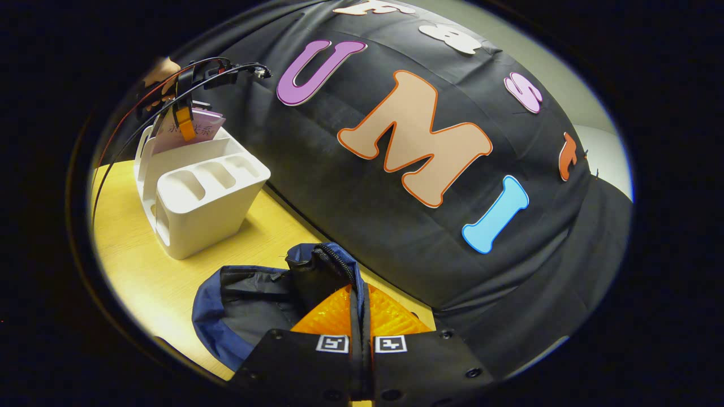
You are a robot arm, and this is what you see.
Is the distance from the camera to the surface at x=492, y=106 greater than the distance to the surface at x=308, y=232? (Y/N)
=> N
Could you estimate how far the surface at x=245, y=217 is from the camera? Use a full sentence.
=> From the look of it, the surface at x=245, y=217 is 45.5cm from the camera.
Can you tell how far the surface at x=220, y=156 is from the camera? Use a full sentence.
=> In this image, the depth of the surface at x=220, y=156 is roughly 33.8cm.
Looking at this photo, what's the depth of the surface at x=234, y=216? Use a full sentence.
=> The z-distance from the camera to the surface at x=234, y=216 is 32.3cm.
